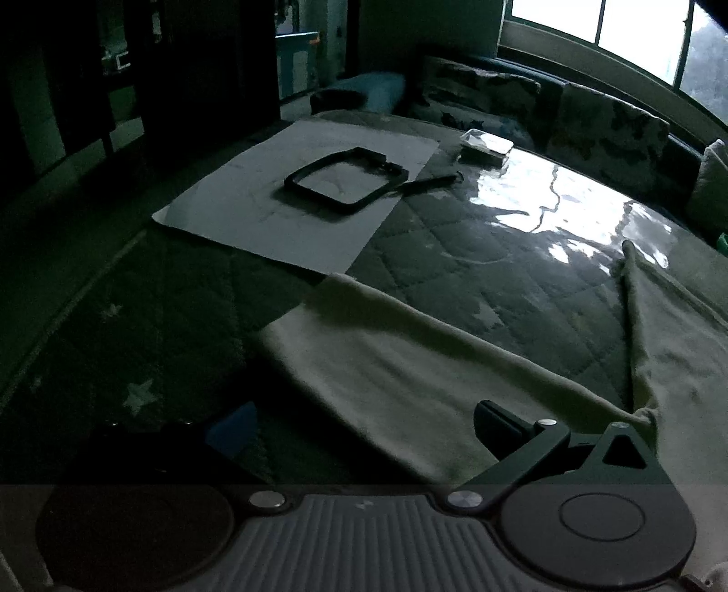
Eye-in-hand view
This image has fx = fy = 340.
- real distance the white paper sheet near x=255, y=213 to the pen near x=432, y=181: 18.0 centimetres
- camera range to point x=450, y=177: 33.1 centimetres
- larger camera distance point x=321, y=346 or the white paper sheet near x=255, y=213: The white paper sheet near x=255, y=213
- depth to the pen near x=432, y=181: 32.3 centimetres
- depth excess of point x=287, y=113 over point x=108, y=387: 237.8 centimetres
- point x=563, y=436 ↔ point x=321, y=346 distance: 14.1 centimetres
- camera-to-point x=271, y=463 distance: 15.2 centimetres
